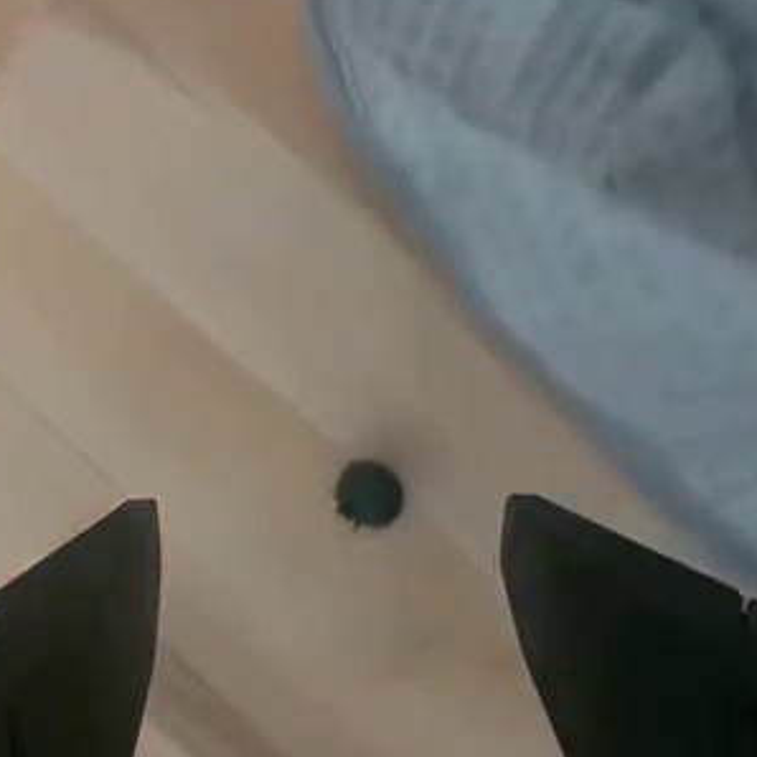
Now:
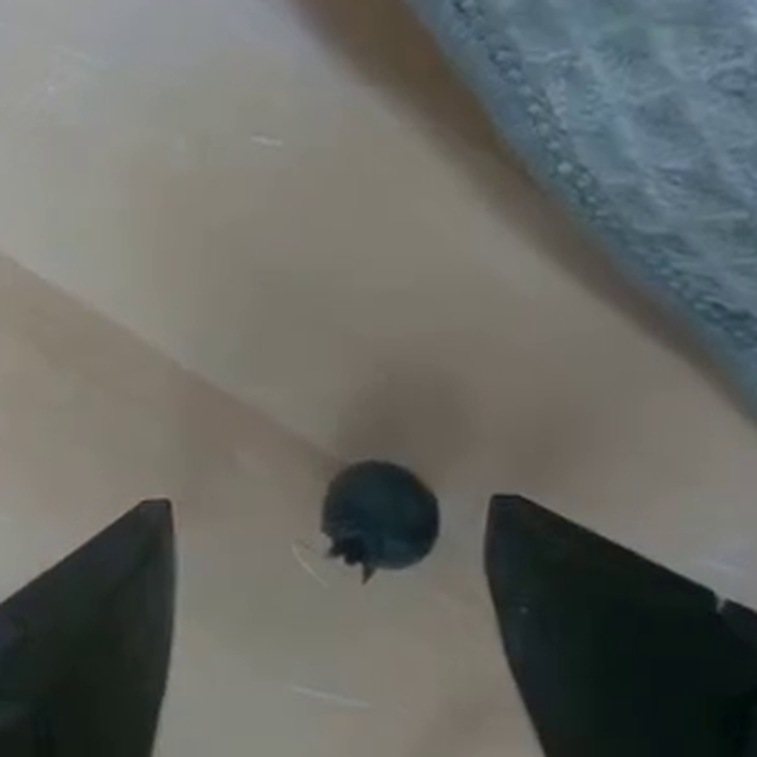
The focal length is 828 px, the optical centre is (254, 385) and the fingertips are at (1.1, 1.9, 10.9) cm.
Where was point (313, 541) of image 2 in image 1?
[325, 501]
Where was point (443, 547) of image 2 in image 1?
[407, 520]
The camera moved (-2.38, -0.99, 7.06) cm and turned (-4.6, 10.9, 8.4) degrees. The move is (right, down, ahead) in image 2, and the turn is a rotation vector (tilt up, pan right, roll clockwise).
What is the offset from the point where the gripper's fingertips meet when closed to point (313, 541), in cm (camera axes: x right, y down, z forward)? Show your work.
In image 1: (325, 501)
Lens distortion: small
Corrected for the turn = (325, 501) rotated by (4.6, -10.9, -8.4) degrees = (179, 434)
Shift in x = 179 - 313 = -134 px
Pixels from centre = 179 - 254 = -75 px
Depth = (focal length · move right - pixels from centre · move ahead) / shift = (828 · (-2.38) - (-75) · 7.06) / (-134) = (-1970.64 - (-529.5)) / (-134) = -1441.14 / (-134) = 10.8 cm
Right of the camera = (x - centre x) · depth / focal length = (313 - 254) · 10.8 / 828 = 0.8 cm
Down from the camera = (y - centre y) · depth / focal length = (541 - 385) · 10.8 / 828 = 2.0 cm
From the fingertips = (right, down, depth) - fingertips = (0.8, 2.0, 10.8) - (1.1, 1.9, 10.9) = (-0.3, 0.1, -0.1) cm
Between the fingers? yes
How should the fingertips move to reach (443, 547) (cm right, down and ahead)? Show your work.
In image 1: (407, 520)
Lens distortion: small
Corrected for the turn = (407, 520) rotated by (4.6, -10.9, -8.4) degrees = (260, 439)
Shift in x = 260 - 443 = -183 px
Pixels from centre = 260 - 254 = 6 px
Depth = (focal length · move right - pixels from centre · move ahead) / shift = (828 · (-2.38) - 6 · 7.06) / (-183) = (-1970.64 - 42.36) / (-183) = -2013 / (-183) = 11.0 cm
Right of the camera = (x - centre x) · depth / focal length = (443 - 254) · 11.0 / 828 = 2.5 cm
Down from the camera = (y - centre y) · depth / focal length = (547 - 385) · 11.0 / 828 = 2.2 cm
From the fingertips = (right, down, depth) - fingertips = (2.5, 2.2, 11.0) - (1.1, 1.9, 10.9) = (1.4, 0.3, 0.1) cm
Between the fingers? yes
